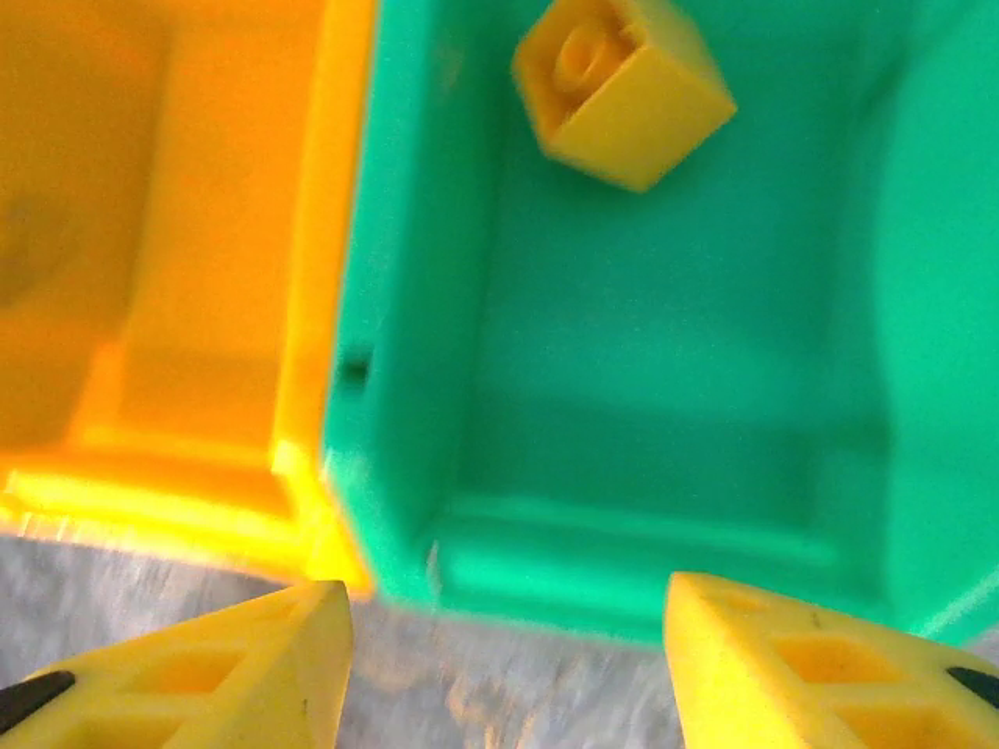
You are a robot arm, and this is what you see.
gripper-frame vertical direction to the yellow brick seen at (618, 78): Up
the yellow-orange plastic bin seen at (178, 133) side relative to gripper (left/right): Left
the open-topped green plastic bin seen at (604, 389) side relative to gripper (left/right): Right
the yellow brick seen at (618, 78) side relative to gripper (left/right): Right
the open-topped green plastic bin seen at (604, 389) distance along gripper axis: 0.09 metres
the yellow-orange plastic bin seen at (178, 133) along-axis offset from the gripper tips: 0.15 metres
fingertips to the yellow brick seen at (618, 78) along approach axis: 0.09 metres
